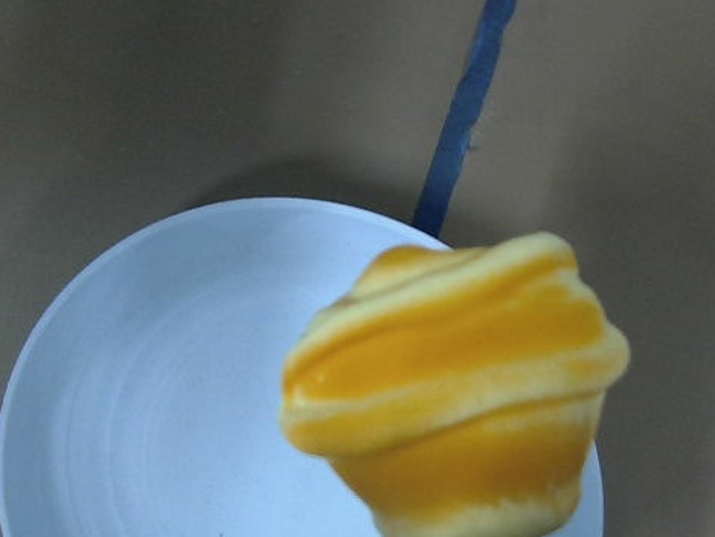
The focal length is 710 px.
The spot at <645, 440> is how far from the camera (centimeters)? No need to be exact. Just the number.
24
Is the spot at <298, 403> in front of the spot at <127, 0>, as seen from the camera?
yes
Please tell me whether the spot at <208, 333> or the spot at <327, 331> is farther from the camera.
spot at <208, 333>
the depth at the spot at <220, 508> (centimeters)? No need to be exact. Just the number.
26
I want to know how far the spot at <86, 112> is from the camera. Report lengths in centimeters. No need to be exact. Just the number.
25
